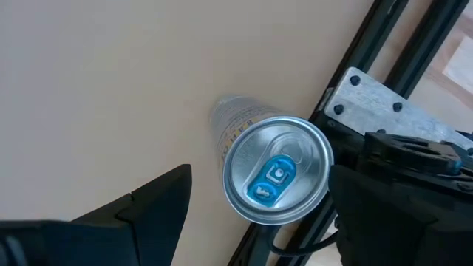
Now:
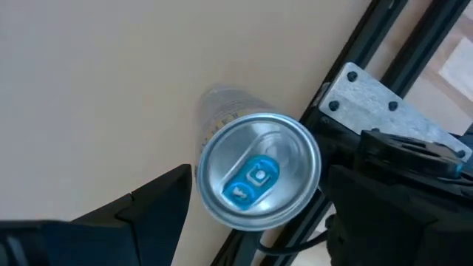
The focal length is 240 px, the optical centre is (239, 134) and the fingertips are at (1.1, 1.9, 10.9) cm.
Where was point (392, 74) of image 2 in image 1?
[395, 76]
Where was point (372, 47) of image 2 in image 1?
[373, 51]
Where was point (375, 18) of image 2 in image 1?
[374, 24]
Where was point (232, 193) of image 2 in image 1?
[256, 193]
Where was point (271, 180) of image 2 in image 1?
[289, 177]
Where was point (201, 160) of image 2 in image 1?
[225, 165]
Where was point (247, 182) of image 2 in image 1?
[268, 181]
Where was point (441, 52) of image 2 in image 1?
[443, 52]
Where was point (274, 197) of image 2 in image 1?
[292, 193]
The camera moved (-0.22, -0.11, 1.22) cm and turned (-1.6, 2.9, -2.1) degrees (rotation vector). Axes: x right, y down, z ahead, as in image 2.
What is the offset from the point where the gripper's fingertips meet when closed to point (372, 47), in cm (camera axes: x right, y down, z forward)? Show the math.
In image 1: (373, 51)
Lens distortion: small
Corrected for the turn = (373, 51) rotated by (1.6, -2.9, 2.1) degrees = (362, 50)
Parallax in x = 362 - 372 = -10 px
Pixels from centre = 362 - 239 = 123 px
Depth = (focal length · move right - pixels from centre · move ahead) / parallax = (240 · (-0.22) - 123 · 1.22) / (-10) = (-52.8 - 150.06) / (-10) = -202.86 / (-10) = 20.3 cm
Right of the camera = (x - centre x) · depth / focal length = (372 - 239) · 20.3 / 240 = 11.2 cm
Down from the camera = (y - centre y) · depth / focal length = (47 - 134) · 20.3 / 240 = -7.4 cm
Offset = (right, down, depth) - fingertips = (11.2, -7.4, 20.3) - (1.1, 1.9, 10.9) = (10.1, -9.3, 9.4) cm
If I closed now, would that point be between the fingertips? no
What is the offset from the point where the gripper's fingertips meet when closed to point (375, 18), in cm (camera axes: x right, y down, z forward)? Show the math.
In image 1: (374, 24)
Lens distortion: small, but the point shifts too little to triangulate reliably
Estimated depth ≈ 20.4 cm
Right of the camera = (x - centre x) · depth / focal length = (375 - 239) · 20.4 / 240 = 11.6 cm
Down from the camera = (y - centre y) · depth / focal length = (18 - 134) · 20.4 / 240 = -9.9 cm
Offset = (right, down, depth) - fingertips = (11.6, -9.9, 20.4) - (1.1, 1.9, 10.9) = (10.5, -11.8, 9.5) cm
If I closed now, would that point be between the fingertips? no
